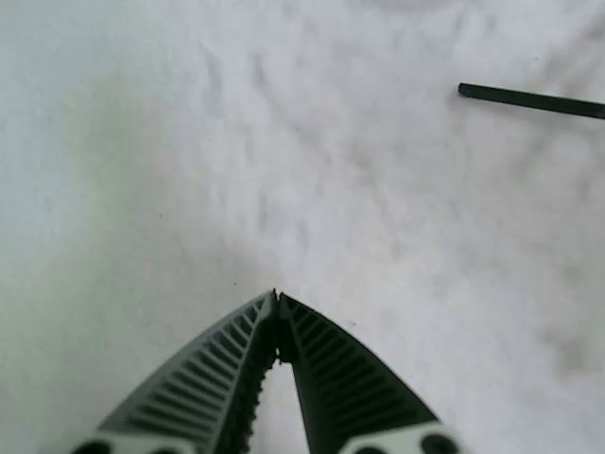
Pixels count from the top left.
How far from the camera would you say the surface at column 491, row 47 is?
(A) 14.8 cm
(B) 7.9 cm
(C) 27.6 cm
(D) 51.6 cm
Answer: (A) 14.8 cm
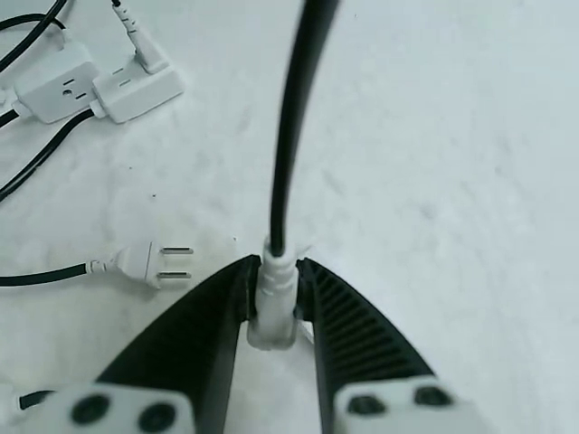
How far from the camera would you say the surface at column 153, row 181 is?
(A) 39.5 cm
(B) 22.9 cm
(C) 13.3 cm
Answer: (B) 22.9 cm
